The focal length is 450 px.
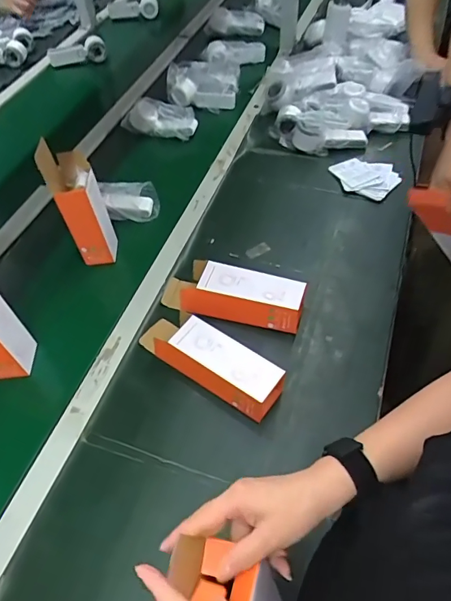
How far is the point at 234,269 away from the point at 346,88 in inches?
27.11

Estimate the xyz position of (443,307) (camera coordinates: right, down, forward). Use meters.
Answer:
(0.384, 0.012, 0.792)

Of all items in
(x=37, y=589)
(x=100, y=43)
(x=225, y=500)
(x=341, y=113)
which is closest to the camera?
(x=225, y=500)

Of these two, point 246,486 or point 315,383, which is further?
point 315,383

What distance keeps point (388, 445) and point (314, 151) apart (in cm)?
81.4

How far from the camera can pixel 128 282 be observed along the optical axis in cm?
96.8

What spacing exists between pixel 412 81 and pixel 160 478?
1.14 meters

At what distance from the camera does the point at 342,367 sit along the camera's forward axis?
0.71 m

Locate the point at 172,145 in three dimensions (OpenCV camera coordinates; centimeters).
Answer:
(-13.2, -38.7, 112.0)

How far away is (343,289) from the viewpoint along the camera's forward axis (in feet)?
2.62

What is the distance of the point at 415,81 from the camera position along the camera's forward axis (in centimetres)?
117.3

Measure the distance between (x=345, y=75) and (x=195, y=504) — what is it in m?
1.12

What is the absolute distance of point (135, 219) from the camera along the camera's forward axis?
3.013 ft

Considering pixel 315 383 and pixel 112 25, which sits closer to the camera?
pixel 315 383

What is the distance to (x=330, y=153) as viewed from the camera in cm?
104.6

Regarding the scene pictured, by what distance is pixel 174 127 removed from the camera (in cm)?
108.0

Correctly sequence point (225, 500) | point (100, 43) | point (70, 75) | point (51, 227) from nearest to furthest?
point (225, 500), point (51, 227), point (100, 43), point (70, 75)

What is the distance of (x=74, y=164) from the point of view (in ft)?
2.46

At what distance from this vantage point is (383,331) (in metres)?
0.75

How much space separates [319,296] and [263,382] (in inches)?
9.03

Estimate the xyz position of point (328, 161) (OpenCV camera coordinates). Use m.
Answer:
(0.239, -0.323, 1.042)

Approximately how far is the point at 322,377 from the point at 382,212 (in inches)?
16.73

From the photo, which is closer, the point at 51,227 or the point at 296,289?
the point at 296,289
